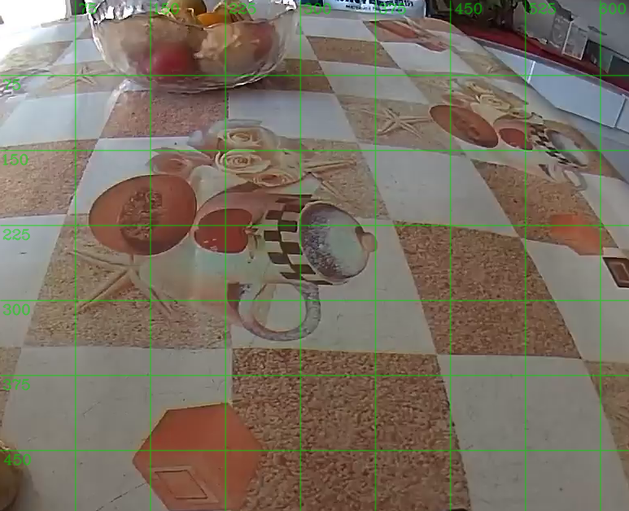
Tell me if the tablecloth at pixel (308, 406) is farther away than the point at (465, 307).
no

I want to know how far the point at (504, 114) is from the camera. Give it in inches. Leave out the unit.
12.3

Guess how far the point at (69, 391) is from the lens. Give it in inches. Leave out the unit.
4.7

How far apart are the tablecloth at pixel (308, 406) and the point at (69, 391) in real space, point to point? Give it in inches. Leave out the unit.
2.6

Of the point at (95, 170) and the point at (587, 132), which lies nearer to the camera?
point at (95, 170)

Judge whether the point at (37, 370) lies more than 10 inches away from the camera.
no

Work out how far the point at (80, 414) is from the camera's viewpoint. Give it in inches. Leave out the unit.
4.6

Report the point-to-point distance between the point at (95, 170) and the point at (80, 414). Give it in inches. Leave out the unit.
4.9

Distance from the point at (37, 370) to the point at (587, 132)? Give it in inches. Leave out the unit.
90.6

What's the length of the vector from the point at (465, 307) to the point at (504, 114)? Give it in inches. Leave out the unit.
7.8

